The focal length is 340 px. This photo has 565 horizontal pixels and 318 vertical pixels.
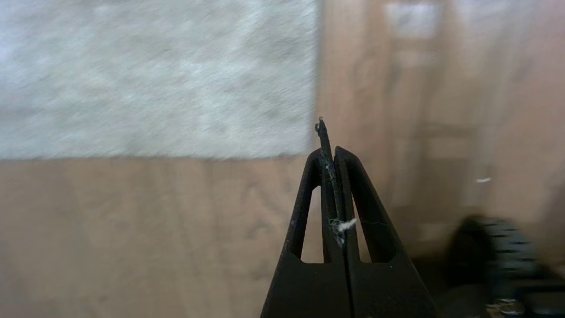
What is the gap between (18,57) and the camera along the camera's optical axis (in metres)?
0.439

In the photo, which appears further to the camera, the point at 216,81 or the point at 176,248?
the point at 176,248

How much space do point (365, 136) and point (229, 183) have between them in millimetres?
218

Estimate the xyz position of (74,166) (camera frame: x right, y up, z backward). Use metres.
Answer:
(-0.303, -0.012, -0.514)

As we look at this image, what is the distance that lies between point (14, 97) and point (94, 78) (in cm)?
11.1

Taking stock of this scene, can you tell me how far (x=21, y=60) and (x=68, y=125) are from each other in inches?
3.51

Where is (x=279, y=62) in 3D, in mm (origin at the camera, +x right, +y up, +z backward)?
(-3, 120, -435)

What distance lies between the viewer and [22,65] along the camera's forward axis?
443 millimetres

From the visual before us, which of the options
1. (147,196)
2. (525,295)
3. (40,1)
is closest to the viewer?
(525,295)

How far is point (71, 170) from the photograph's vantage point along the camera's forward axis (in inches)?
20.34

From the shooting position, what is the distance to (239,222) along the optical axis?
56.2cm

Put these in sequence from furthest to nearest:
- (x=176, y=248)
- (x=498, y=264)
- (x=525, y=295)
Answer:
(x=176, y=248) → (x=498, y=264) → (x=525, y=295)

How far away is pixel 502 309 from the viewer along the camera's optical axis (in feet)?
1.212

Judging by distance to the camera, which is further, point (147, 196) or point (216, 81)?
point (147, 196)

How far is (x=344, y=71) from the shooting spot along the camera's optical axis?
456 millimetres

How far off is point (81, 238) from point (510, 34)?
2.333 ft

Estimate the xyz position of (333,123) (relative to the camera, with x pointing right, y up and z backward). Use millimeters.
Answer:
(73, 49, -487)

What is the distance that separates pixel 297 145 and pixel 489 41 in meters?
0.290

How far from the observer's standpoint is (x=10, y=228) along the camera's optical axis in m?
0.568

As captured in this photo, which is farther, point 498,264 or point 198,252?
point 198,252

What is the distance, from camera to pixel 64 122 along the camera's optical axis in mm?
475

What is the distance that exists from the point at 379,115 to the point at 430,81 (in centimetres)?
8.2

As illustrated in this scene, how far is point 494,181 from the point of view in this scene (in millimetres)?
532
